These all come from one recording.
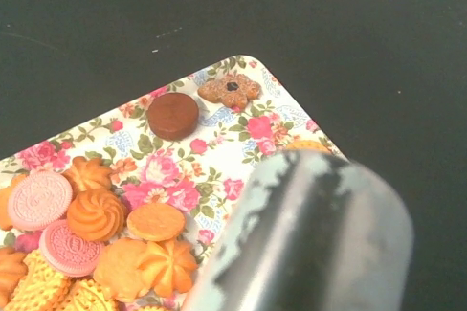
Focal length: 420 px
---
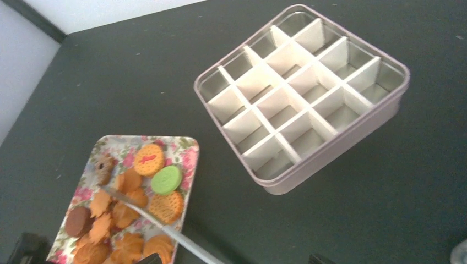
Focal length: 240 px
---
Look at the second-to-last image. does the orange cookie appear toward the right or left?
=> Left
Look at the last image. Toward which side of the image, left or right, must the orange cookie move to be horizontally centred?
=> Right
